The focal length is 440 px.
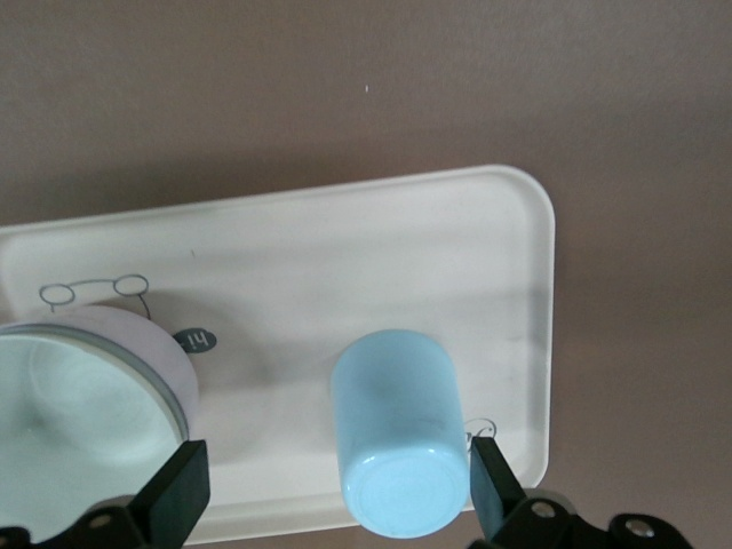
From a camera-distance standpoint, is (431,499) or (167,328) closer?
(431,499)

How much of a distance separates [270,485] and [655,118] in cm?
30.6

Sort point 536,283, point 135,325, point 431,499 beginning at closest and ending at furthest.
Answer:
point 431,499
point 135,325
point 536,283

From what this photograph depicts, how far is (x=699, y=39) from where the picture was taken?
0.207 meters

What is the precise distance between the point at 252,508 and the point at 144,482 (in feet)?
0.261

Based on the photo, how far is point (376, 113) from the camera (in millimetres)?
213

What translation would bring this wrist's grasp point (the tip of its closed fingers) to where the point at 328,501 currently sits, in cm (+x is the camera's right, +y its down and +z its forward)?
(-1.7, 8.6, 13.0)

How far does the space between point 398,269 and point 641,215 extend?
0.437 ft

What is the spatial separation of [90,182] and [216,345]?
0.346ft

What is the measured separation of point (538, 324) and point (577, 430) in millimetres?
87

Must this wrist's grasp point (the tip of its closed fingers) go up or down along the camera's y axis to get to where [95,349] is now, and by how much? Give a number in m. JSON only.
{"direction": "up", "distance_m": 0.032}

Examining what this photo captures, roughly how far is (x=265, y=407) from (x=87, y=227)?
139 millimetres

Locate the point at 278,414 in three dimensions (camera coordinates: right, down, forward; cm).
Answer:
(-5.5, 8.2, 26.9)

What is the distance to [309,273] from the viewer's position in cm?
23.8

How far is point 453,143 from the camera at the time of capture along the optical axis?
0.718 feet

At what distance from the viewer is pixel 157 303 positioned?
0.791ft

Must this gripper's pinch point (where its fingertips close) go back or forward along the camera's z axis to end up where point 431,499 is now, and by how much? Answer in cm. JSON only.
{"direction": "forward", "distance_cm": 2.4}

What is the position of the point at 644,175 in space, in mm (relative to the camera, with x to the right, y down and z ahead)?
(143, -54, 228)

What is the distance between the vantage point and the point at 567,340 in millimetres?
261

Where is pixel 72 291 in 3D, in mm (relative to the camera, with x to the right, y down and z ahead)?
(-160, 6, 237)

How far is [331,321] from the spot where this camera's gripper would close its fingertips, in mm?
94

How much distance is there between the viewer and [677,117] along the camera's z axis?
218 millimetres

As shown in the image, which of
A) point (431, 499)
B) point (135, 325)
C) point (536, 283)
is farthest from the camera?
point (536, 283)

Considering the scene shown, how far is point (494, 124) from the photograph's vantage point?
0.710ft

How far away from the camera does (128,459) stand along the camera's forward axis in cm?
25.4

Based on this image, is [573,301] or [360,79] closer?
[360,79]
